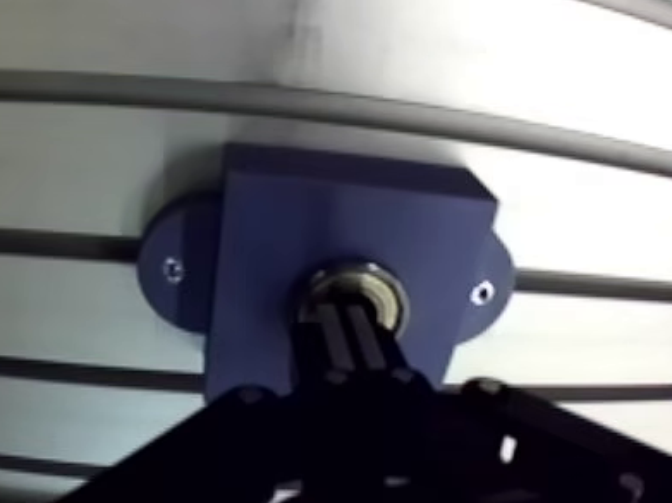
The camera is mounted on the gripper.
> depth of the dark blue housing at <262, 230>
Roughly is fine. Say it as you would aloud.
seven inches
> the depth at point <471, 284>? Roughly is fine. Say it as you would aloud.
seven inches
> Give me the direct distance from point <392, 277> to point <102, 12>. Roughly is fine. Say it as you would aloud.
four inches
